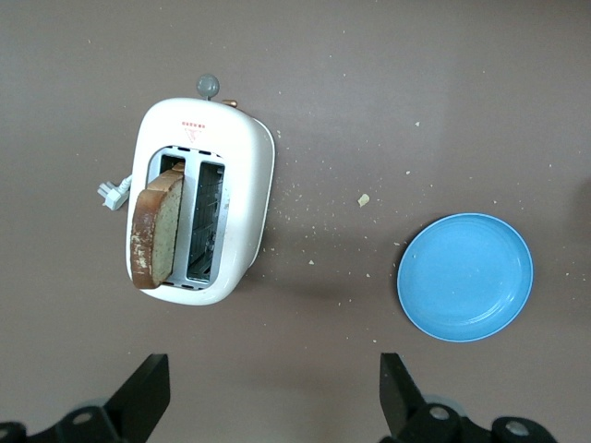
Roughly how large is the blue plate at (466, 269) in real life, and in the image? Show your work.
True size ≈ 19.8 cm
Edges: (416, 326), (513, 229)
Apparent size = √((513 - 416)² + (326 - 229)²) = 137 px
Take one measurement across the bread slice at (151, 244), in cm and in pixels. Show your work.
True size ≈ 10.9 cm
Edges: (146, 288), (161, 174)
Apparent size = √((161 - 146)² + (288 - 174)²) = 115 px
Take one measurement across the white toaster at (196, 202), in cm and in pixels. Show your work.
True size ≈ 21.3 cm
Edges: (181, 302), (213, 103)
Apparent size = √((213 - 181)² + (302 - 103)²) = 202 px
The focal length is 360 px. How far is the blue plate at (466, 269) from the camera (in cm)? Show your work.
Depth = focal length × true size / apparent size = 360 × 19.8 / 137 = 52.0 cm
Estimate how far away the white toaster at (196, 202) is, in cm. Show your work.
Depth = focal length × true size / apparent size = 360 × 21.3 / 202 = 38.0 cm
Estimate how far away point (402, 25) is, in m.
0.481
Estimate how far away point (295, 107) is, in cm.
50.5
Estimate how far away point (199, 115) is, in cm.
35.4
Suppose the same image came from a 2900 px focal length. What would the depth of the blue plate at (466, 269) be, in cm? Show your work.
Depth = focal length × true size / apparent size = 2900 × 19.8 / 137 = 419.1 cm
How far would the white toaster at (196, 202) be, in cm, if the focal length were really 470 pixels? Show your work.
Depth = focal length × true size / apparent size = 470 × 21.3 / 202 = 49.6 cm
